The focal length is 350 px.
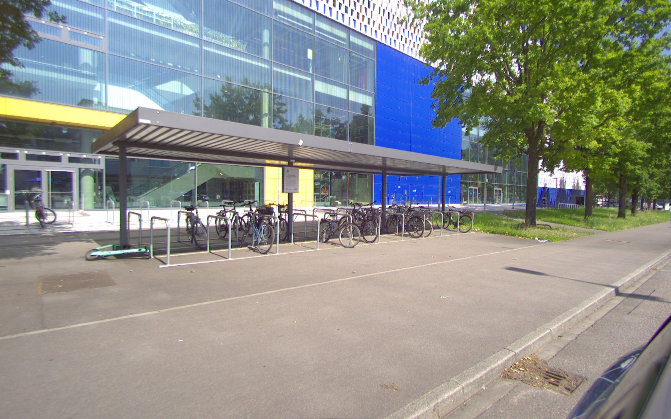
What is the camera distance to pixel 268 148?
327 inches

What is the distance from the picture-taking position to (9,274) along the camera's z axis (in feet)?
17.9

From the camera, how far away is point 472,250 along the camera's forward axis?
9691mm

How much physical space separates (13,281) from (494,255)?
9695 mm

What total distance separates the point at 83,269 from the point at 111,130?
8.72 ft

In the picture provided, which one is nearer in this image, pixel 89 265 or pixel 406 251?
pixel 89 265

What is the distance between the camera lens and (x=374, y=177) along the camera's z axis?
32757 millimetres

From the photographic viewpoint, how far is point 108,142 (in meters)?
7.26

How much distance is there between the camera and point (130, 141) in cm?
724

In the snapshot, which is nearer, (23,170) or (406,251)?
(406,251)

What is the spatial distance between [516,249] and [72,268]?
10.8 metres

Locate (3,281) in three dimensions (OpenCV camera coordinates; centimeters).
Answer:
(-481, 107, 509)

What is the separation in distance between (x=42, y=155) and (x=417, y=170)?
60.5 feet

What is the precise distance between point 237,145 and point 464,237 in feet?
28.1

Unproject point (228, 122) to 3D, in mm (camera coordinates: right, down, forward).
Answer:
(-1836, -1432, 6228)

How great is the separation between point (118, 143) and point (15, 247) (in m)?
3.95

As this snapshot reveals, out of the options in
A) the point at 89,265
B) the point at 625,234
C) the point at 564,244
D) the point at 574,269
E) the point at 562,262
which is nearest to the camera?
the point at 89,265

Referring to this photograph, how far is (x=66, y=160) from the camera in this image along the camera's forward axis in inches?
717

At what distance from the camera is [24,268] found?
593 cm

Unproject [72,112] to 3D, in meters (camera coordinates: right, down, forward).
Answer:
(-13.00, -4.51, 17.43)

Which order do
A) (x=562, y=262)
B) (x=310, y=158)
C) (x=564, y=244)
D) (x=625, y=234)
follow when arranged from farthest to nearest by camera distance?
(x=625, y=234), (x=564, y=244), (x=310, y=158), (x=562, y=262)

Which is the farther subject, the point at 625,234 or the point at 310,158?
the point at 625,234

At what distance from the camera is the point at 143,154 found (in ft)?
31.9
